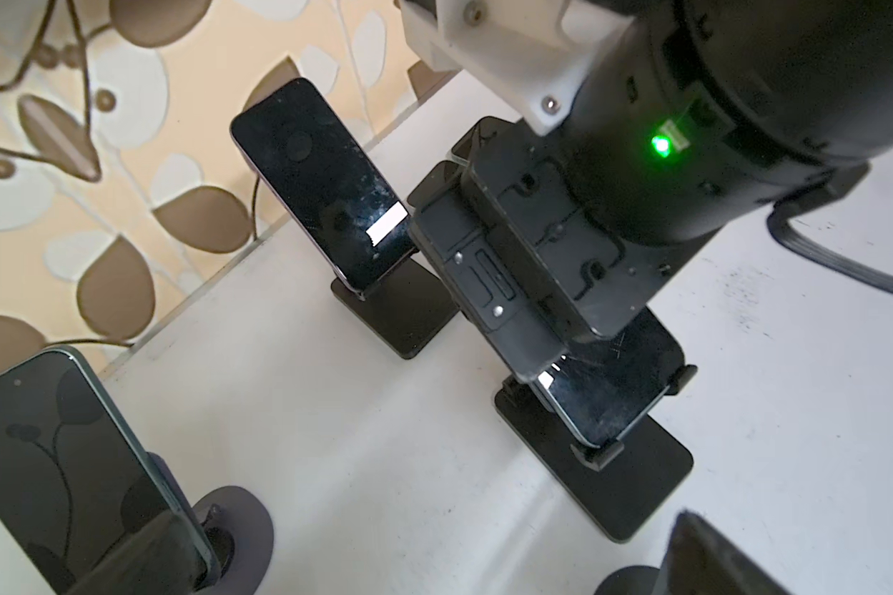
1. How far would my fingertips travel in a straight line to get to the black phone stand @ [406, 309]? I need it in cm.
31.9cm
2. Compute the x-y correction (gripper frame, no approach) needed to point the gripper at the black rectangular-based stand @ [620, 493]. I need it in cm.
11.8cm to the right; 15.8cm down
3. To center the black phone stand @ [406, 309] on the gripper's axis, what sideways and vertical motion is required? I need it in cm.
1.7cm to the left; 12.7cm down
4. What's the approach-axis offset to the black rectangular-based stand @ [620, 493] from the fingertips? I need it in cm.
14.0cm
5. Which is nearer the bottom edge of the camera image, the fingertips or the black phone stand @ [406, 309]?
the fingertips
